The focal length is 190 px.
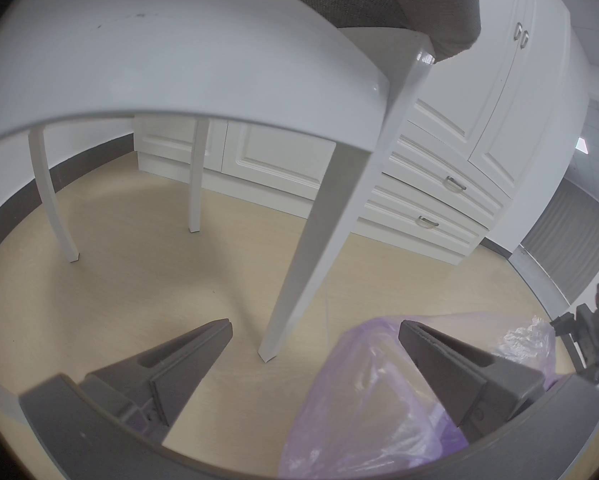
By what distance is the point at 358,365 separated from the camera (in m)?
0.325

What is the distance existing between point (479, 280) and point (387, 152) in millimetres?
1233

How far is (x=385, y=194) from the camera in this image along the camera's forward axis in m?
0.595

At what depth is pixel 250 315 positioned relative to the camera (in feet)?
1.166

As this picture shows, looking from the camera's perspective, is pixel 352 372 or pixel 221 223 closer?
pixel 352 372

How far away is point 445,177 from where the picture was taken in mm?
517

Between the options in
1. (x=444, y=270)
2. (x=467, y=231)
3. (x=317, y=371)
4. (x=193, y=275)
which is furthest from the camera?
(x=444, y=270)

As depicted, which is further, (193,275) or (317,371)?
(193,275)

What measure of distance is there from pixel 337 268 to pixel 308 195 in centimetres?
26.6

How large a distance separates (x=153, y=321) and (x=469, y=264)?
1455 millimetres

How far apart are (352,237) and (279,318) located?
560 millimetres

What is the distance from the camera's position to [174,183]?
24.12 inches

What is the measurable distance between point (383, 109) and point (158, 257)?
491 millimetres

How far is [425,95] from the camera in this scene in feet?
1.238

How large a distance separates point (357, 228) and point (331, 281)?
308mm

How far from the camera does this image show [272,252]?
512 mm

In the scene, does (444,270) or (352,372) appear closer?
(352,372)

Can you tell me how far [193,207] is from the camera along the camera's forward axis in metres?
0.423

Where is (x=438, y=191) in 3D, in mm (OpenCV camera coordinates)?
(506, -174, 553)

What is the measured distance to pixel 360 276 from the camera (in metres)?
0.540

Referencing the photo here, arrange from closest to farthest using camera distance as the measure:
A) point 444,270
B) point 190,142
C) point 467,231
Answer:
1. point 190,142
2. point 467,231
3. point 444,270

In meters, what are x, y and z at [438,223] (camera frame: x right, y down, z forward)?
(0.565, -0.062, 0.636)

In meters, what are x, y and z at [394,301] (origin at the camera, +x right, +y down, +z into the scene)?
(0.278, 0.185, 0.493)
